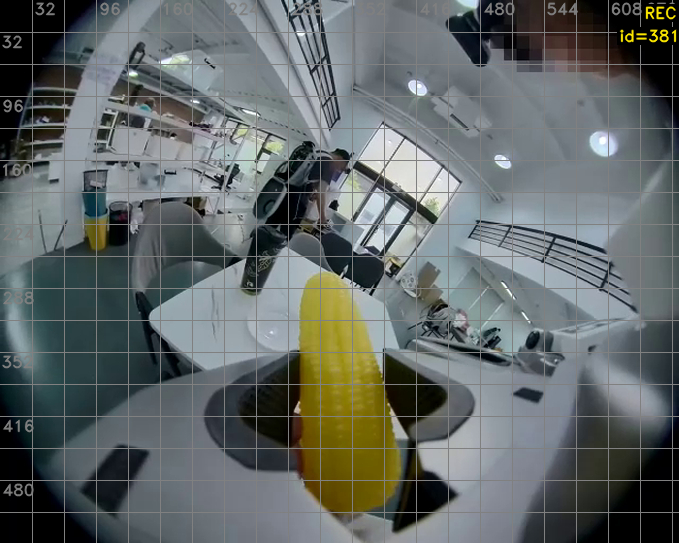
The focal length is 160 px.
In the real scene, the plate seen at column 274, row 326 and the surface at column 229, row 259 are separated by 0.58 m, point to point.
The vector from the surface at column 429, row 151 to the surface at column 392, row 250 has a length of 3.55 m.
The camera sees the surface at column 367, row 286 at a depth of 1.89 m.
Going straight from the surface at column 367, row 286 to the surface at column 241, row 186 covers 4.92 m.
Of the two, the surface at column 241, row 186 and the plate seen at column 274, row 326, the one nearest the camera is the plate seen at column 274, row 326.
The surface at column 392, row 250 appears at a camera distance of 5.24 m.
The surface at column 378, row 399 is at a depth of 0.09 m.
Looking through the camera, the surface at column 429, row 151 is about 3.99 m away.
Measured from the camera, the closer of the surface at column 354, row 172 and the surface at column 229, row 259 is the surface at column 229, row 259.
